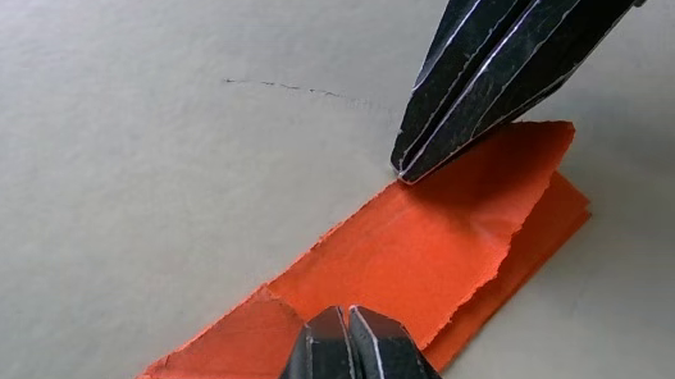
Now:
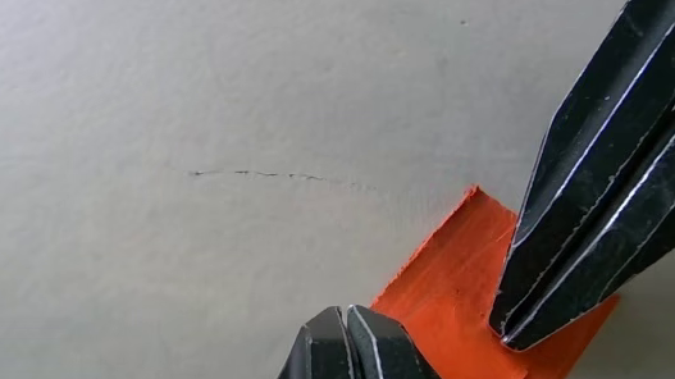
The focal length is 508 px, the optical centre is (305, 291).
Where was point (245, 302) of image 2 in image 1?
[260, 186]
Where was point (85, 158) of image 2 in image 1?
[130, 59]
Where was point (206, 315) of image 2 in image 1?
[226, 193]
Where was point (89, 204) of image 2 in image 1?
[130, 96]
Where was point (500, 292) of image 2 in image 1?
moved
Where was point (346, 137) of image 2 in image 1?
[365, 64]
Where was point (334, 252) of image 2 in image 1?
[344, 155]
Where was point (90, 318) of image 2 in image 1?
[123, 186]
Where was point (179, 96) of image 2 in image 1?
[219, 17]
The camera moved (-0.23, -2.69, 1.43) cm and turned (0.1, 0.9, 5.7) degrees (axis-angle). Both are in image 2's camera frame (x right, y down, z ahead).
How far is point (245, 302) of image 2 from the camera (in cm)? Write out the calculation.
Match in image 1: (260, 186)
Lens distortion: small
Without the rotation = (260, 186) rotated by (-0.1, -0.9, -5.7) degrees = (242, 192)
Parallax in y = 192 − 302 = -110 px
Pixels from centre = 192 − 291 = -99 px
Depth = (focal length × move down − pixels from centre × move ahead) / parallax = (508 × (-2.69) − (-99) × 1.43) / (-110) = (-1366.52 − (-141.57)) / (-110) = -1224.95 / (-110) = 11.1 cm
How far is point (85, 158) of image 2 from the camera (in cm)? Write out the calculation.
Match in image 1: (130, 59)
Lens distortion: small
Without the rotation = (130, 59) rotated by (-0.1, -0.9, -5.7) degrees = (99, 78)
Parallax in y = 78 − 158 = -80 px
Pixels from centre = 78 − 291 = -213 px
Depth = (focal length × move down − pixels from centre × move ahead) / parallax = (508 × (-2.69) − (-213) × 1.43) / (-80) = (-1366.52 − (-304.59)) / (-80) = -1061.93 / (-80) = 13.3 cm
